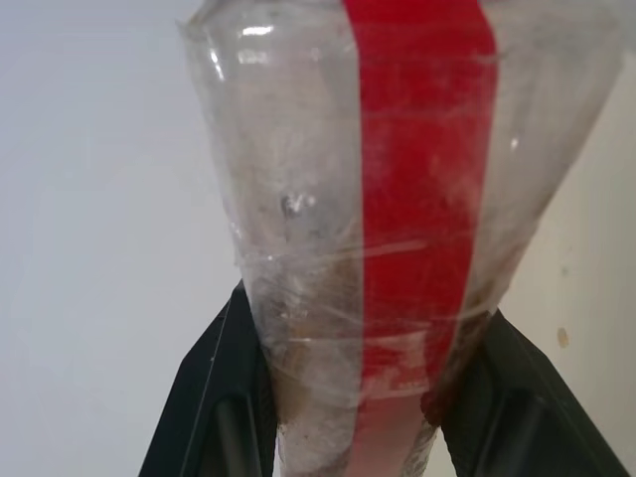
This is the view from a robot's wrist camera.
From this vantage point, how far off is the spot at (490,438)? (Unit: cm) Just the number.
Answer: 6.4
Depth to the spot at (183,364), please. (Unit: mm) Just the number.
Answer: 64
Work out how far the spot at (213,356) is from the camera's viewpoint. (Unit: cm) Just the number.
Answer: 6.4
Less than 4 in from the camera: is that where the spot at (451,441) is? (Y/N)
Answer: Y.
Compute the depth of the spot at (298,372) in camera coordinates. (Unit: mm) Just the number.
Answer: 65
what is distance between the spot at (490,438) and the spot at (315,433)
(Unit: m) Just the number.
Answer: 0.030
